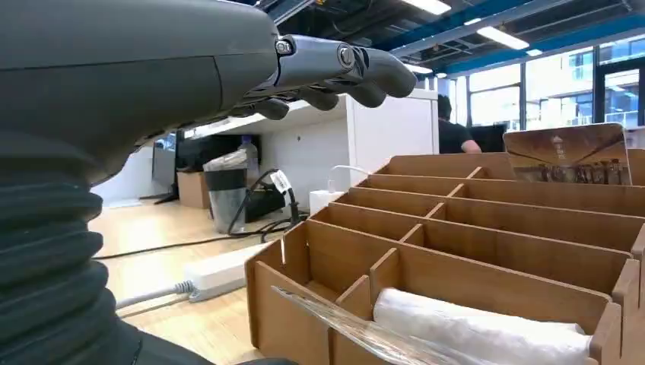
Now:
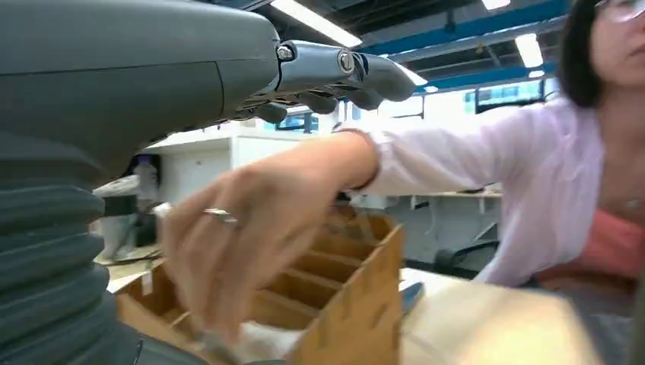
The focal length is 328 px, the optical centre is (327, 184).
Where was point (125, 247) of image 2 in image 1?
[238, 221]
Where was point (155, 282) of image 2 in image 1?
[292, 249]
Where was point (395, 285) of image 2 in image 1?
out of view
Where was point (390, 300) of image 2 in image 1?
out of view
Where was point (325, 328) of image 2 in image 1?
[623, 322]
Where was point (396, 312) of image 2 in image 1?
out of view
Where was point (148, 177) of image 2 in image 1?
[250, 156]
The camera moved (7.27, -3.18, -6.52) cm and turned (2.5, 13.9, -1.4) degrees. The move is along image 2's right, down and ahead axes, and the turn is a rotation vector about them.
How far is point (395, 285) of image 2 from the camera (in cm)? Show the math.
In image 1: out of view, so can't triangulate
Depth by eye ≈ 25.9 cm
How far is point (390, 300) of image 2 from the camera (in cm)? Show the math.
In image 1: out of view, so can't triangulate
Depth by eye ≈ 25.3 cm
